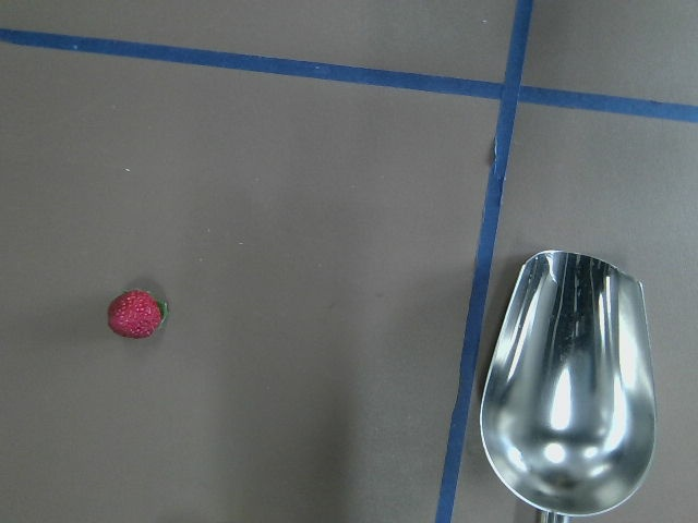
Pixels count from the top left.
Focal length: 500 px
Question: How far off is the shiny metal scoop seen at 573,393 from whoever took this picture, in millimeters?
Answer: approx. 300 millimeters

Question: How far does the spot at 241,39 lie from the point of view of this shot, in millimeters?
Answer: approx. 327 millimeters

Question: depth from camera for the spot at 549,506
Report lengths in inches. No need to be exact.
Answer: approx. 11 inches

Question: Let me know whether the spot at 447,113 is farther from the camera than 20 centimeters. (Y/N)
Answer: Y

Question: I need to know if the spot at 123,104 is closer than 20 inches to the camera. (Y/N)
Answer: Y

